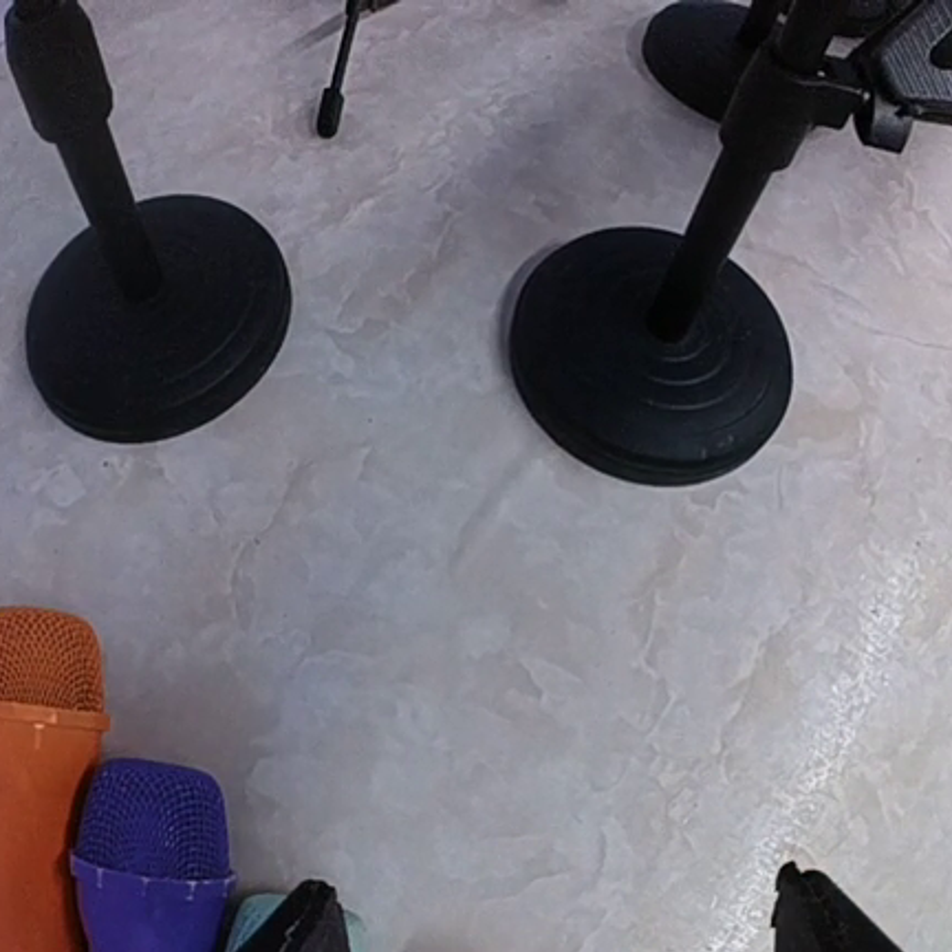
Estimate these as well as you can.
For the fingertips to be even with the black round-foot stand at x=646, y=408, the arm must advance 0.205 m.
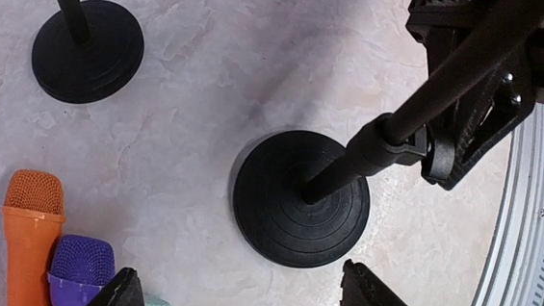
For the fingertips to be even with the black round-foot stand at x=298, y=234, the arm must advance 0.120 m.
